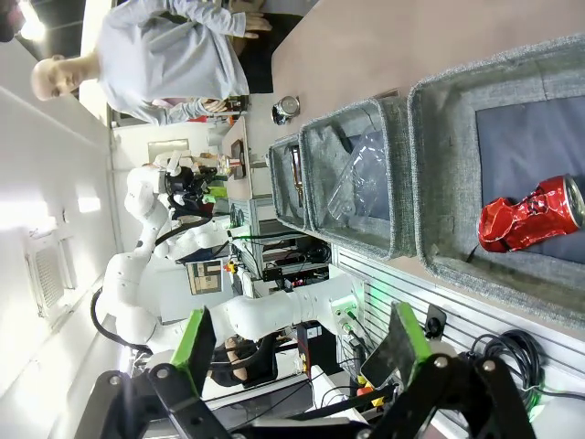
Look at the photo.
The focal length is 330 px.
The camera's distance to the spot at [121, 133] comes out to 4953 mm.
Along the camera's viewing axis, the spot at [418, 26] is 402 mm out.
In this image, the depth of the spot at [341, 167] is roughly 661 mm.
Ranking the spot at [479, 127] and the spot at [308, 347] by depth, the farther comes out as the spot at [308, 347].
The spot at [243, 214] sits deeper in the scene than the spot at [460, 63], by 2050 mm.
The spot at [243, 214] and the spot at [308, 347] sit about 1049 mm from each other.
From the spot at [418, 26] to the spot at [121, 133] it is 5652 mm.
